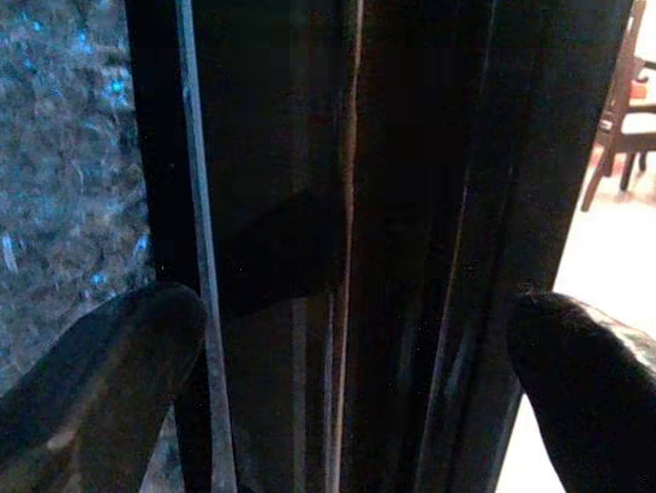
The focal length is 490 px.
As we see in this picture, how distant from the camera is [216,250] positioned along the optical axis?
0.334 ft

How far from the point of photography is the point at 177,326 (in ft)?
0.283

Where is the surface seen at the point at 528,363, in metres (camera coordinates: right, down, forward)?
(0.038, 0.022, 0.093)

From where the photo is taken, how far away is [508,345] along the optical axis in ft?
0.341

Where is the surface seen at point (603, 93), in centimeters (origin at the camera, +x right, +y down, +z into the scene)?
(5.4, -3.0, 9.7)

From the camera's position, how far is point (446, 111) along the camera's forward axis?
0.320ft

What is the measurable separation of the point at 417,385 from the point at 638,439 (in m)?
0.066

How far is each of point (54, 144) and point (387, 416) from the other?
10.6 centimetres

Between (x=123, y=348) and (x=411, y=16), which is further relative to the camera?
(x=411, y=16)

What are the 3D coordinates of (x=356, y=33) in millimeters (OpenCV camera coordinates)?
(5, -40, 92)

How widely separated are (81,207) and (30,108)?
0.020 metres

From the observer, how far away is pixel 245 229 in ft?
0.336

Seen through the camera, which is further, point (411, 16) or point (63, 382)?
point (411, 16)

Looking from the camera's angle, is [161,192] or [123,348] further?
[161,192]

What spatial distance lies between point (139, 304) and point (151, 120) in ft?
0.110

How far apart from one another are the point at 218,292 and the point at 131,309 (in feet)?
0.104

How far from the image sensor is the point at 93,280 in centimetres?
10.6

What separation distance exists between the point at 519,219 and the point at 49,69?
9.7 centimetres

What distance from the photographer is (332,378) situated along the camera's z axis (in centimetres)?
12.7

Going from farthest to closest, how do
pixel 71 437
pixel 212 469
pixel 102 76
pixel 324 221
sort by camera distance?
pixel 212 469
pixel 324 221
pixel 102 76
pixel 71 437

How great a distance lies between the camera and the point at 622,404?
69mm

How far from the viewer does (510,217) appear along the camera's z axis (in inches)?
4.18

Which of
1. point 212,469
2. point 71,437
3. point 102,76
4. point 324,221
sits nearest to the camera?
point 71,437
